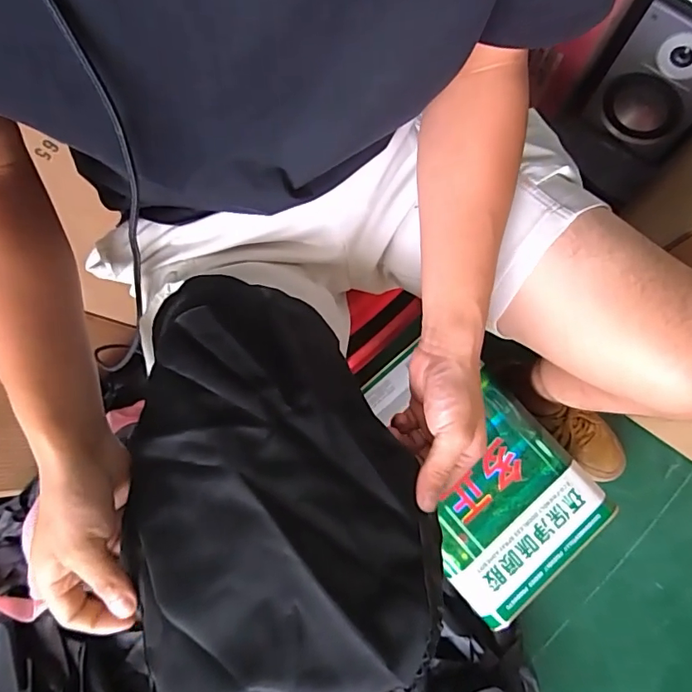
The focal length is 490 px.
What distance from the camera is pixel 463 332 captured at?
1.283 feet

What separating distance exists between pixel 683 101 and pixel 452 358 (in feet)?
2.053

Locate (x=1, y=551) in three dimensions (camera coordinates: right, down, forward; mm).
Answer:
(-500, 299, 747)

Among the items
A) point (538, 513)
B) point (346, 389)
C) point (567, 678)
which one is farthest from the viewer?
point (567, 678)

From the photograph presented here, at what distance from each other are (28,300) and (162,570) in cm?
22.2

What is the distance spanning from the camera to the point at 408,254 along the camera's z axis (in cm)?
51.2

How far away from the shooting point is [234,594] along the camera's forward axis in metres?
0.329

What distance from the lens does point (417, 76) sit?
1.094ft

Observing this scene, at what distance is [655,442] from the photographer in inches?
34.01

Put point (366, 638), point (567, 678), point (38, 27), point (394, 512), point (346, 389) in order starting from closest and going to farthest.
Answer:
1. point (38, 27)
2. point (366, 638)
3. point (394, 512)
4. point (346, 389)
5. point (567, 678)

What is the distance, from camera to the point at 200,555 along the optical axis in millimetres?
344

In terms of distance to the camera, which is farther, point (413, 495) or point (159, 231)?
point (159, 231)

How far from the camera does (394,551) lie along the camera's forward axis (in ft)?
1.153

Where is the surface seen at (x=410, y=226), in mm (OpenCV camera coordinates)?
(68, -123, 496)

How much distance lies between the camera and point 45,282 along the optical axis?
388mm

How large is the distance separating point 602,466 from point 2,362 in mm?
833

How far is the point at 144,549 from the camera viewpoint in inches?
14.38

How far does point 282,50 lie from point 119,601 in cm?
38.5

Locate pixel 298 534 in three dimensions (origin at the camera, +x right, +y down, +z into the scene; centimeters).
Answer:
(-3.1, 12.9, 33.9)

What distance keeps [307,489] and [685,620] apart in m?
0.827

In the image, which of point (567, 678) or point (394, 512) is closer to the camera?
point (394, 512)

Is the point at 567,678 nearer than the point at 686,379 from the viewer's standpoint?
No

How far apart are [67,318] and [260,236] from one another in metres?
0.177
